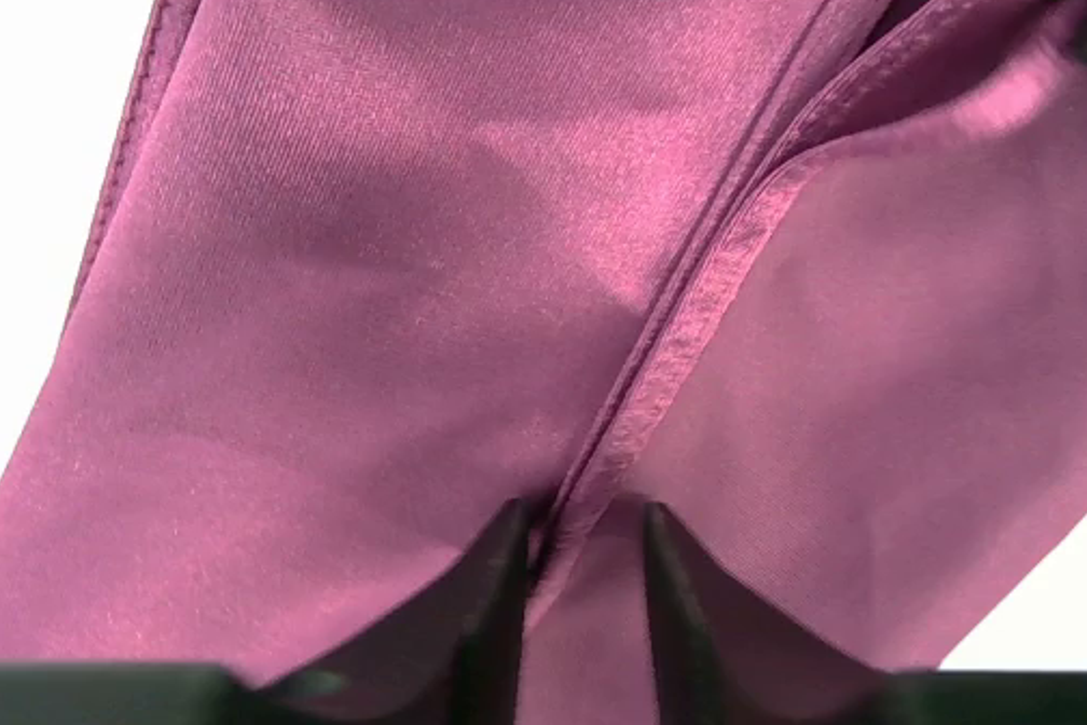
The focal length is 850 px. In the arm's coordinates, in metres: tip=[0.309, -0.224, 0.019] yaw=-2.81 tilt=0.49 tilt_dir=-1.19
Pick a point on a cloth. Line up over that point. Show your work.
Cloth: at (740, 212)
Spot straight below the gripper: (582, 523)
Gap right in the picture ~ 0.023 m
Gap up in the picture ~ 0.054 m
Picture right, in the arm's axes = (cos(yaw), sin(yaw)) = (cos(-2.81), sin(-2.81)) = (-0.946, -0.326)
Picture up, in the arm's axes = (-sin(yaw), cos(yaw)) = (0.326, -0.946)
Move = gap right * picture right + gap up * picture up = 0.023 * (-0.946, -0.326) + 0.054 * (0.326, -0.946) = (-0.004, -0.059) m
Goal = tip + move = (0.309, -0.224) + (-0.004, -0.059) = (0.305, -0.283) m
Distance to move = sqrt((-0.004)**2 + (-0.059)**2) = 0.059 m
Lined up before moving (within 0.02 m)? 0.059 >= 0.02, so no
